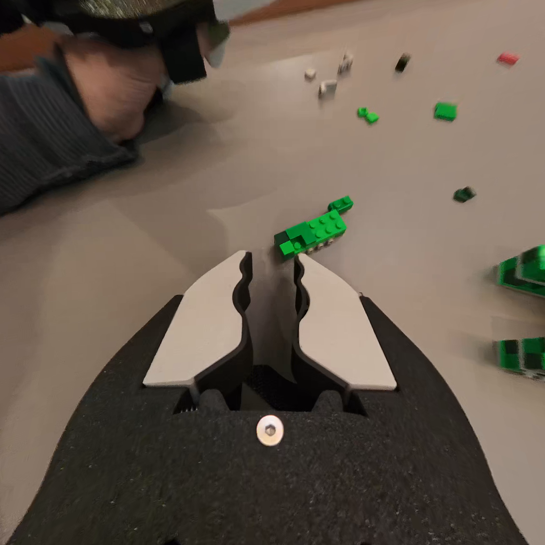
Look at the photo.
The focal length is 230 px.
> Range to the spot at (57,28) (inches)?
5
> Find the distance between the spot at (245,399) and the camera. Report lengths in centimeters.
14
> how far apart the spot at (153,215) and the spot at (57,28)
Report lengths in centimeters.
10
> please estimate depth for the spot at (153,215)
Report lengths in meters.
0.18
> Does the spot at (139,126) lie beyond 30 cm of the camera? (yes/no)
no
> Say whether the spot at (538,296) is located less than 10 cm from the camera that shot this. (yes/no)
no
